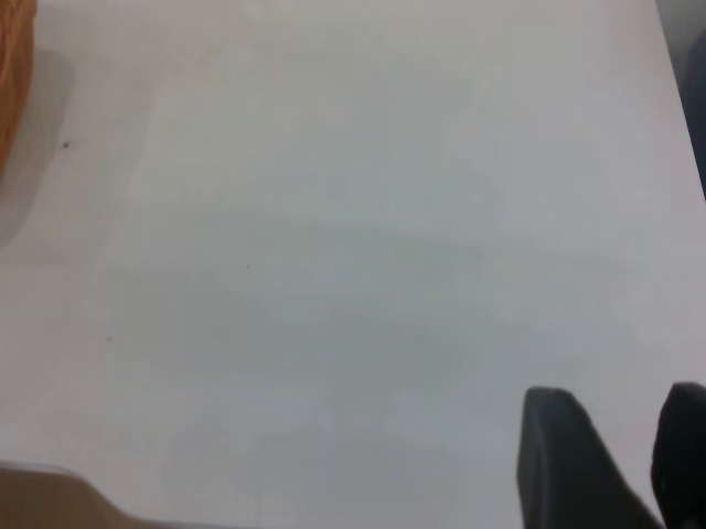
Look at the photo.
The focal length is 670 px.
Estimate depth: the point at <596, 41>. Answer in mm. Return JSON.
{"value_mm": 631}
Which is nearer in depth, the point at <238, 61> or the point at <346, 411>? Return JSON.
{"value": "point at <346, 411>"}
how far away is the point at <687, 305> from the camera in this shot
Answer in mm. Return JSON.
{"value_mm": 493}
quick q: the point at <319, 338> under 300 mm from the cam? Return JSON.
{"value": false}
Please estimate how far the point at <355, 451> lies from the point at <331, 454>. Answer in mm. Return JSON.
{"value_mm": 15}
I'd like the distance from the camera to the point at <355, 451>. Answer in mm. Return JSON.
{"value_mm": 423}
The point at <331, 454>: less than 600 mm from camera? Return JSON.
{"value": true}
